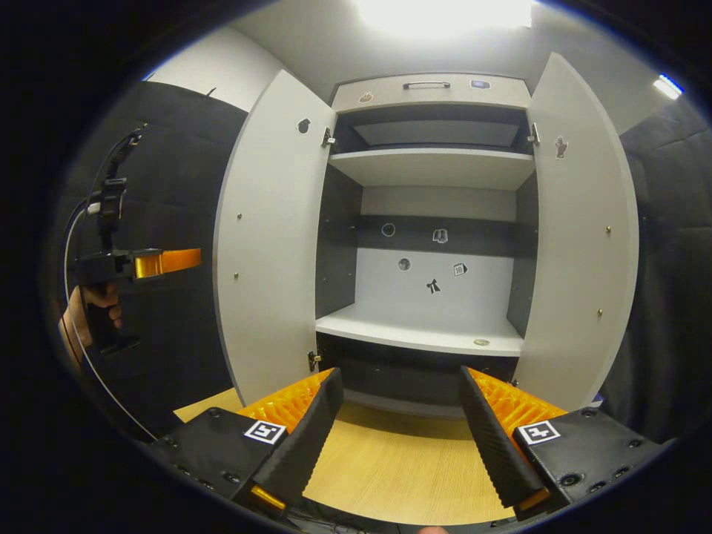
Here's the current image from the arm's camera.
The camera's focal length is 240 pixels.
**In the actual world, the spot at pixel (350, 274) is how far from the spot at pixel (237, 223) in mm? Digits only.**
421

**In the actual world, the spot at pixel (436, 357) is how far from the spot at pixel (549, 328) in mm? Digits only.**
360

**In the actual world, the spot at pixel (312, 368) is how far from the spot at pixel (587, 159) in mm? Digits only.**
646

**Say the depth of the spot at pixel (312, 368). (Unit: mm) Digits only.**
499

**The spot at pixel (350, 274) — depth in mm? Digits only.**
685

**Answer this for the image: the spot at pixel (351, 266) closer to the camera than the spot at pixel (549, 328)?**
No.

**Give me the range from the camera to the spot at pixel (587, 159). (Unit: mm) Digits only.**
137

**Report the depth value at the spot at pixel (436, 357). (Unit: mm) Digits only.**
552

